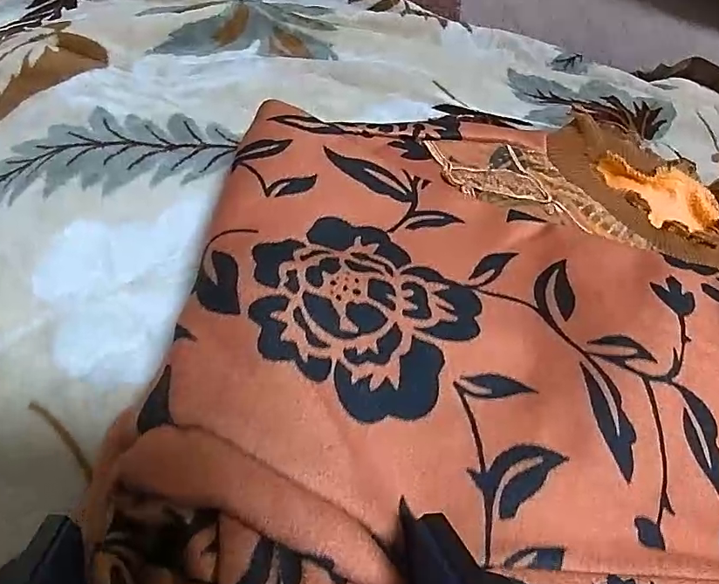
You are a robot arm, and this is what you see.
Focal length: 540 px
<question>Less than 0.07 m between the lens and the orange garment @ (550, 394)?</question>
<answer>No</answer>
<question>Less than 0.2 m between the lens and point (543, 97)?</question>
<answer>No</answer>
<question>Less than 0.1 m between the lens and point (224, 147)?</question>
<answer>No</answer>
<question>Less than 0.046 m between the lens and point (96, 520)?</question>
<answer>No</answer>
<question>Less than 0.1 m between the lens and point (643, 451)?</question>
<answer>No</answer>
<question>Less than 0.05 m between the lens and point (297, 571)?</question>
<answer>No</answer>
